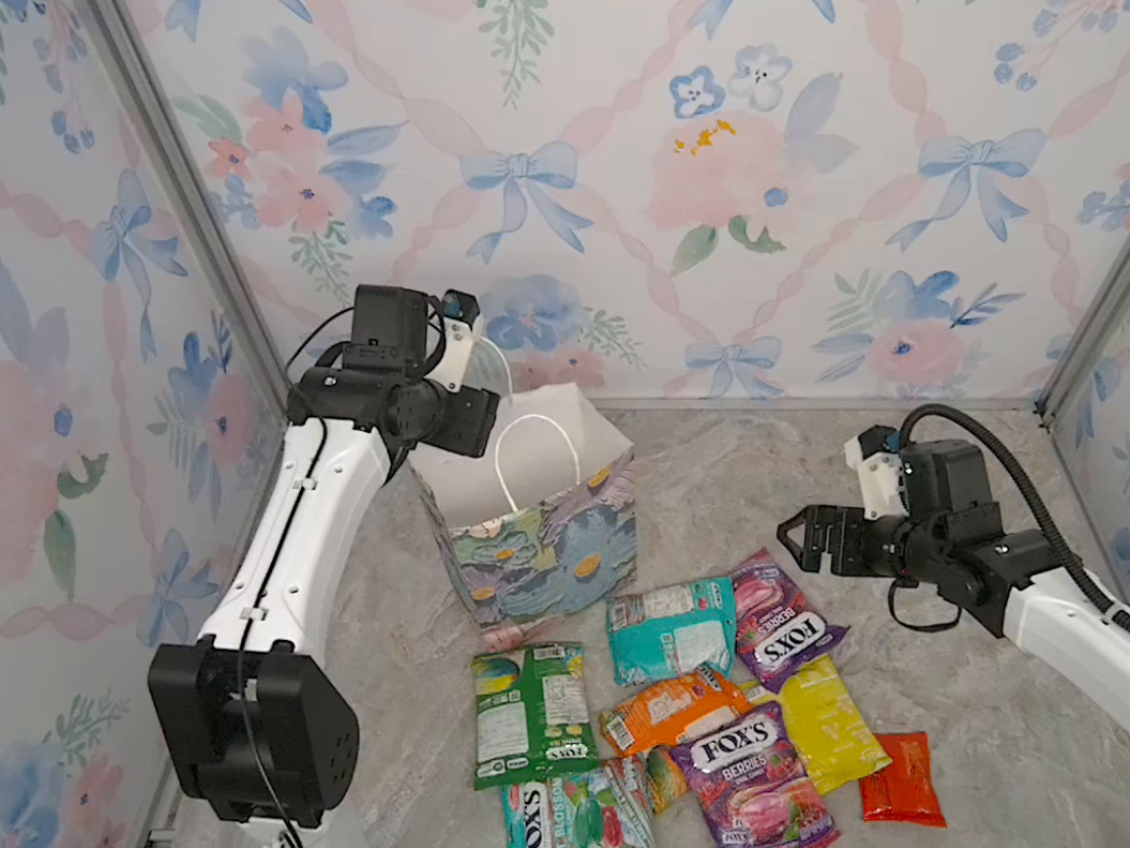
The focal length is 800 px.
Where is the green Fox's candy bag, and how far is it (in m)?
(590, 831), 0.811 m
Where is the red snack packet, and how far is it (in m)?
(904, 791), 0.858 m
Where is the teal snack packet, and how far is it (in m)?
(669, 633), 0.946 m
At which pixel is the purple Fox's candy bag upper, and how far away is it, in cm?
(780, 631), 95.7 cm
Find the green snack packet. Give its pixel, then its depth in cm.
(532, 711), 88.6 cm
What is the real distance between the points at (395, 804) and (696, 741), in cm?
32.9
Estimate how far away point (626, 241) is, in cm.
106.0
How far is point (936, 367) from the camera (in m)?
1.22
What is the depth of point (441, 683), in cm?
94.5
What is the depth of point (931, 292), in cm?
112.1
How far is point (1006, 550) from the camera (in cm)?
61.7
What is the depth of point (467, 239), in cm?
105.0
